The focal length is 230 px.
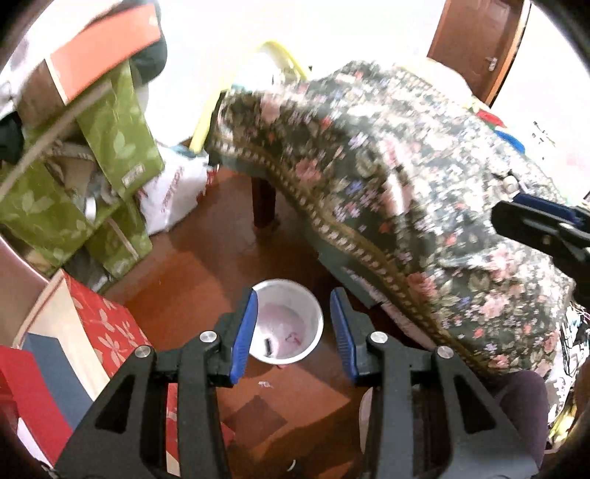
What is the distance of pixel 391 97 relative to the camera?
45.1 cm

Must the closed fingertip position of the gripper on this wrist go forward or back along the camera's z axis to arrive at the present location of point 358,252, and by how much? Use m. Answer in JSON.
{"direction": "forward", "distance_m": 0.233}

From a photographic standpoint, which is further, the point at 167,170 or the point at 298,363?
the point at 167,170

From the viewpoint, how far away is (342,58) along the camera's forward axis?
1.17 meters

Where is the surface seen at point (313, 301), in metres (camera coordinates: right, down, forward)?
(0.039, 0.136, 0.467)

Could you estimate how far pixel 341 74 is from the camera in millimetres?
448

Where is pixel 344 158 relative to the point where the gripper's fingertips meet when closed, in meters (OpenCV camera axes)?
(0.073, -0.150, 0.181)

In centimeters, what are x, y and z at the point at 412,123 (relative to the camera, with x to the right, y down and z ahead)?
(22.4, -21.8, 35.3)

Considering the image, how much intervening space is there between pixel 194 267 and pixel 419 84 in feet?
3.07

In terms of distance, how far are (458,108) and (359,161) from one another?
1.704ft

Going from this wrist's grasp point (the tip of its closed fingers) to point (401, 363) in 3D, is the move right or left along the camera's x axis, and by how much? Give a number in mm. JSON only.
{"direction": "right", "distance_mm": 36}

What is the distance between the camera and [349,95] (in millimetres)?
384

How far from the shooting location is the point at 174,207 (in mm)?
699

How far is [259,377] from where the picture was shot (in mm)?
528

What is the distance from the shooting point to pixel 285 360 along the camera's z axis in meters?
0.40

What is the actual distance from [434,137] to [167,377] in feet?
1.85

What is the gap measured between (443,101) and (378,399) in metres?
0.76

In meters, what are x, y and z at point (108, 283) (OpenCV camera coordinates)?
(-0.643, 0.156, 0.570)

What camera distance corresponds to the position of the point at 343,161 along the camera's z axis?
0.31m

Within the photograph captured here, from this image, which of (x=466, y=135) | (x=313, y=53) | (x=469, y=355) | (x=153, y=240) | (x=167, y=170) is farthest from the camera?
(x=313, y=53)

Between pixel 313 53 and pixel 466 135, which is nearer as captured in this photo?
pixel 466 135

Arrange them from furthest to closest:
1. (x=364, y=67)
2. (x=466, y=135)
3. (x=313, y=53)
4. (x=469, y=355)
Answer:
(x=313, y=53) > (x=364, y=67) > (x=466, y=135) > (x=469, y=355)

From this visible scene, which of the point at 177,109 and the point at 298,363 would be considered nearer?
the point at 298,363

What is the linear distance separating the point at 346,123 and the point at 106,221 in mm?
619

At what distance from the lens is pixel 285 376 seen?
0.54 meters

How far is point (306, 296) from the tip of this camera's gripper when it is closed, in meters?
0.36

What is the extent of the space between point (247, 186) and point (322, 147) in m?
0.58
